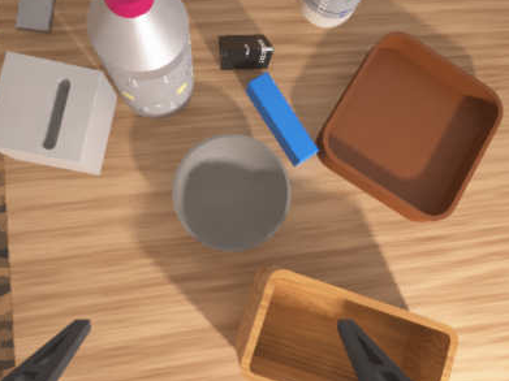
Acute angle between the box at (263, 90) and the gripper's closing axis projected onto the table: 57 deg
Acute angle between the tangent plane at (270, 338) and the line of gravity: 90 deg
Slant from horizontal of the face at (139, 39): 53 deg
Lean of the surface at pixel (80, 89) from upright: 90 deg
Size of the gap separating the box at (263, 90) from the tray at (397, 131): 0.5 centimetres
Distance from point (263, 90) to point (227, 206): 10.9 centimetres
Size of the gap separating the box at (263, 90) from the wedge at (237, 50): 1.3 centimetres
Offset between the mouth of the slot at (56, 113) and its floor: 1.7 centimetres
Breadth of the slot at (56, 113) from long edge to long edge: 1.1 centimetres
